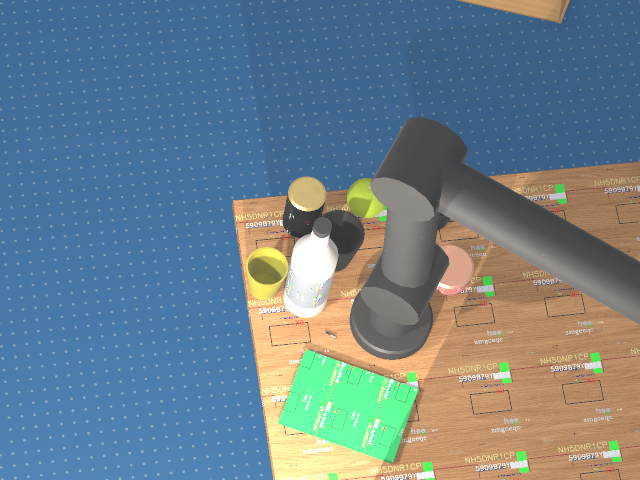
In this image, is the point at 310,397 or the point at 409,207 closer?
the point at 409,207

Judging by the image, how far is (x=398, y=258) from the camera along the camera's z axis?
12.556 ft

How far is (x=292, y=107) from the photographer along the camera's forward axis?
5.166 meters

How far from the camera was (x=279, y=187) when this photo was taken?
16.683 ft

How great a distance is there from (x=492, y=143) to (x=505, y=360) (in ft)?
3.660

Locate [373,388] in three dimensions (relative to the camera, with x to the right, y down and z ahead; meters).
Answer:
(0.091, 0.253, 4.089)

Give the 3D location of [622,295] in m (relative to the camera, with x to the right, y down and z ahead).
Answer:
(0.453, 0.083, 3.585)

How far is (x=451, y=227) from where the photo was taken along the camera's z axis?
4240 millimetres

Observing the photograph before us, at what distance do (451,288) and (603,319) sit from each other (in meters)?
0.277

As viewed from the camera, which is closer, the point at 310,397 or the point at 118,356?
the point at 310,397

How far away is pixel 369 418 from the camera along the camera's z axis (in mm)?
4066

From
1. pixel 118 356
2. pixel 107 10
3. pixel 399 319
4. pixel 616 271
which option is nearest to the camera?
pixel 616 271

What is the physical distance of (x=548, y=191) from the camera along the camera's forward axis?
4.289m

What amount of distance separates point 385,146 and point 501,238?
1.567 m

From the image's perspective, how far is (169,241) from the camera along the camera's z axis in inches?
197.18

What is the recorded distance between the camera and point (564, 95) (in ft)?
17.212

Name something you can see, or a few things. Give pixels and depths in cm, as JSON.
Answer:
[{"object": "cup", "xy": [266, 272], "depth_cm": 415.8}, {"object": "book", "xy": [348, 406], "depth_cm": 407.1}]

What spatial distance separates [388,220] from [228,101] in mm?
1453
